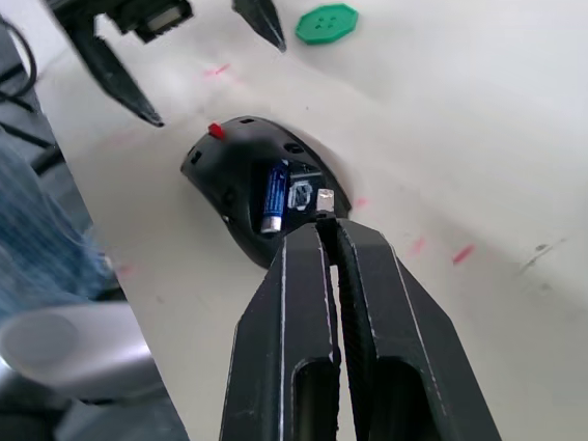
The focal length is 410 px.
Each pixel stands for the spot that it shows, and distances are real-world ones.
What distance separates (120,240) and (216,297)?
0.08m

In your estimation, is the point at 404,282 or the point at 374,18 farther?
the point at 374,18

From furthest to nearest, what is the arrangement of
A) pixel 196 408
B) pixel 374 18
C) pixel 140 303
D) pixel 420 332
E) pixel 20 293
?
pixel 20 293 > pixel 374 18 > pixel 140 303 > pixel 196 408 > pixel 420 332

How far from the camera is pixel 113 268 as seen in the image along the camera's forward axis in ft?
0.72

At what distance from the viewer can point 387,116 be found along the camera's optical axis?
23.2 cm

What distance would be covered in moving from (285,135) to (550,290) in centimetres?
13.7

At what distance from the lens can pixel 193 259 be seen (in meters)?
0.21

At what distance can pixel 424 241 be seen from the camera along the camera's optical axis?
18.3 centimetres

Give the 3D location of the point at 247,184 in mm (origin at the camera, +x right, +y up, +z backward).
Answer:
(-23, 18, -198)

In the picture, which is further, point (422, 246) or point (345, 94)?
point (345, 94)

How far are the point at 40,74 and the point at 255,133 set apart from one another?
287 mm

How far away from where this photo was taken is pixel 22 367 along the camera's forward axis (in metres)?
0.33

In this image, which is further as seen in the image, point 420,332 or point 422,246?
point 422,246

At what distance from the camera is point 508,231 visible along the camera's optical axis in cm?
17.5

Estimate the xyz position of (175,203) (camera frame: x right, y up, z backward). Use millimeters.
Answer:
(-69, 10, -236)

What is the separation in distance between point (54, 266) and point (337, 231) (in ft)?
3.72

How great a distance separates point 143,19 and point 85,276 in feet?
3.48

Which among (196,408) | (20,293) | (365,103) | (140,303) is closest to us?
(196,408)

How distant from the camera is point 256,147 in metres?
0.21

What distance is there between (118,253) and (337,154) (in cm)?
13.3

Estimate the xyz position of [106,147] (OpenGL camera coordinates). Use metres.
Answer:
(-0.132, 0.051, -0.283)

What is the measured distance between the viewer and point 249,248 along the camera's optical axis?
19.4 centimetres

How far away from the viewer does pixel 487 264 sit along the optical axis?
17.0 centimetres
